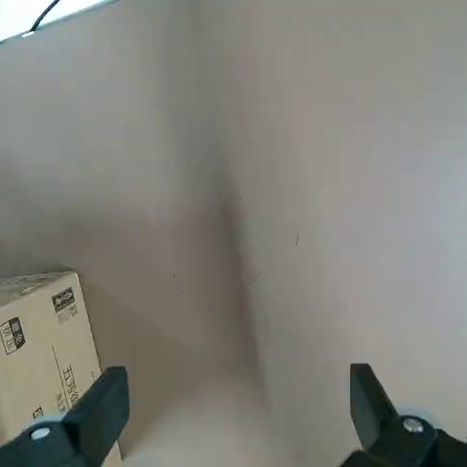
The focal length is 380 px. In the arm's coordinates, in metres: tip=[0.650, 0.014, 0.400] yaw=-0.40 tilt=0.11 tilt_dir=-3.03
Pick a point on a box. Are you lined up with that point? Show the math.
Box: at (24, 364)
Spot straight below the gripper: (284, 227)
Error right in the picture ≈ -0.302 m
Error up in the picture ≈ -0.145 m
Picture right, in the arm's axes = (cos(yaw), sin(yaw)) = (cos(-0.40), sin(-0.40)) = (0.921, -0.389)
Picture up, in the arm's axes = (-sin(yaw), cos(yaw)) = (0.389, 0.921)
Move = error right × picture right + error up × picture up = -0.302 × (0.921, -0.389) + (-0.145) × (0.389, 0.921) = (-0.335, -0.016) m
Goal = tip + move = (0.650, 0.014) + (-0.335, -0.016) = (0.315, -0.002) m
Length of the move = √((-0.335)² + (-0.016)²) = 0.335 m
Lined up (within 0.02 m)? 0.335 ≥ 0.02, so no
